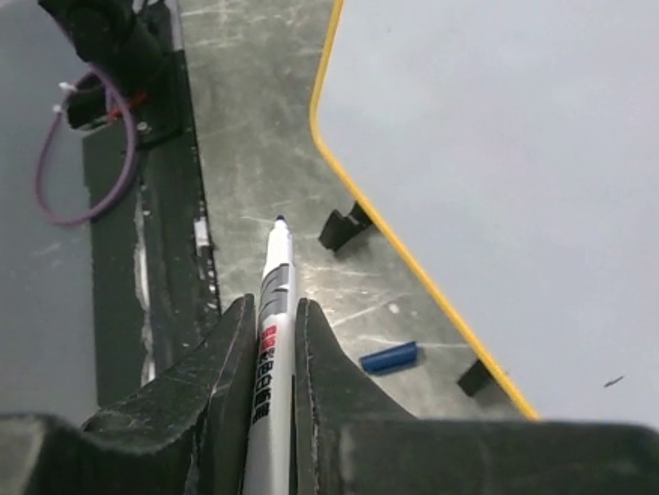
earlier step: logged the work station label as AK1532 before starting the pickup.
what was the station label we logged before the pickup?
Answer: the station label was AK1532.
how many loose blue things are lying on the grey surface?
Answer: there's one, a small blue cap-like piece.
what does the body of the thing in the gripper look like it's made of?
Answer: it looks like it's made of plastic.
So how far is the surface at (608, 343) from the marker at (268, 397) (centimeters)? Round it. Say it as you would aloud.
Answer: Eighteen centimetres
Camera-to-surface at (30, 92) range (centimeters)? Round it. Say it as you would aloud.
Answer: Sixty-seven centimetres
which is nearer, the surface at (608, 343) or the surface at (15, 50)
Answer: The surface at (608, 343)
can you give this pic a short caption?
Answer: gripper holding an uncapped pen beside a white board
How much distance separates the camera from the marker at (268, 397) (centimeters)? Round it. Say it as you would aloud.
Answer: Twelve centimetres
